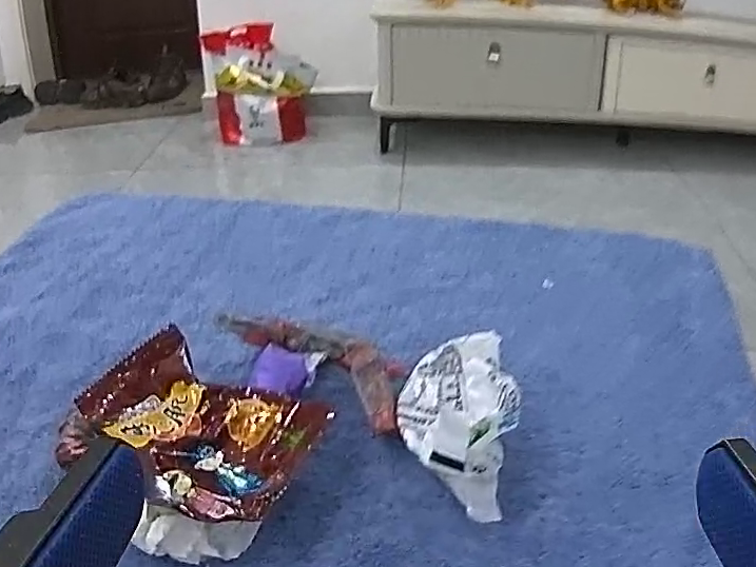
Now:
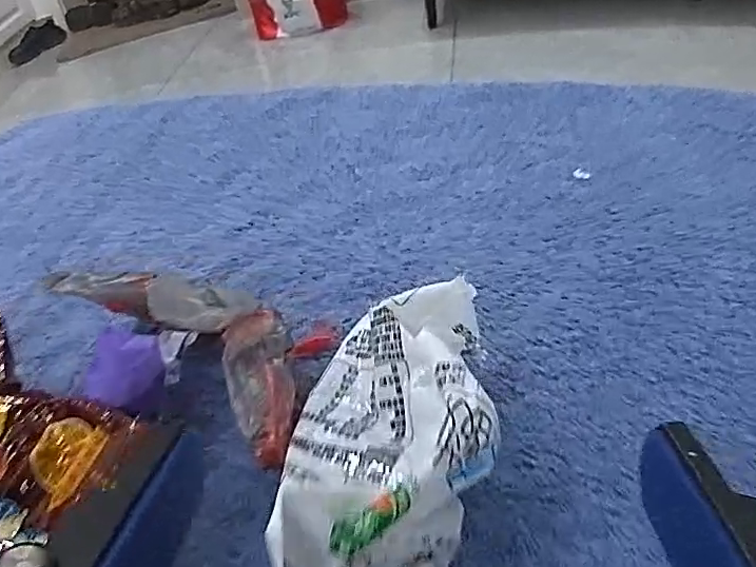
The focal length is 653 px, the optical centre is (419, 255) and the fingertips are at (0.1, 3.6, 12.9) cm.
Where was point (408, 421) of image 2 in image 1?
[465, 406]
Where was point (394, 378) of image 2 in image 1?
[456, 384]
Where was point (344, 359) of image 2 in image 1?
[418, 377]
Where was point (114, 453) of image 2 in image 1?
[289, 421]
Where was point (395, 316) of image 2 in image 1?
[457, 350]
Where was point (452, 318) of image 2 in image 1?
[486, 355]
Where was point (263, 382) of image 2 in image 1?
[376, 384]
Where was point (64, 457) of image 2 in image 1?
[250, 422]
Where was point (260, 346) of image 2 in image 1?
[372, 364]
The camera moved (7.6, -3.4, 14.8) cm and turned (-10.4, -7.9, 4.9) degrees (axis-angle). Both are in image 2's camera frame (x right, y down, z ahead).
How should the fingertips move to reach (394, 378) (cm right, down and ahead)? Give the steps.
Match in image 1: (456, 384)
Lens distortion: small
Without the rotation = (456, 384) rotated by (10.4, 7.9, -4.9) degrees = (552, 258)
Parallax in x = 552 - 394 = 158 px
Pixels from centre = 552 - 419 = 133 px
Depth = (focal length * move right - pixels from centre * move ahead) / parallax = (653 * 7.6 - 133 * 14.8) / 158 = (4962.8 - 1968.4) / 158 = 2994.4 / 158 = 19.0 cm
Right of the camera = (x - centre x) * depth / focal length = (394 - 419) * 19.0 / 653 = -0.7 cm
Down from the camera = (y - centre y) * depth / focal length = (378 - 255) * 19.0 / 653 = 3.6 cm
From the fingertips = (right, down, depth) - fingertips = (-0.7, 3.6, 19.0) - (0.1, 3.6, 12.9) = (-0.8, 0.0, 6.1) cm
Would closing now pinch that exact spot? no
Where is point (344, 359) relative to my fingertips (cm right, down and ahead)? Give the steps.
Match in image 1: (418, 377)
Lens distortion: small
Without the rotation = (418, 377) rotated by (10.4, 7.9, -4.9) degrees = (513, 253)
Parallax in x = 513 - 344 = 169 px
Pixels from centre = 513 - 419 = 94 px
Depth = (focal length * move right - pixels from centre * move ahead) / parallax = (653 * 7.6 - 94 * 14.8) / 169 = (4962.8 - 1391.2) / 169 = 3571.6 / 169 = 21.1 cm
Right of the camera = (x - centre x) * depth / focal length = (344 - 419) * 21.1 / 653 = -2.4 cm
Down from the camera = (y - centre y) * depth / focal length = (359 - 255) * 21.1 / 653 = 3.4 cm
From the fingertips = (right, down, depth) - fingertips = (-2.4, 3.4, 21.1) - (0.1, 3.6, 12.9) = (-2.5, -0.2, 8.2) cm
Would closing now pinch that exact spot? no
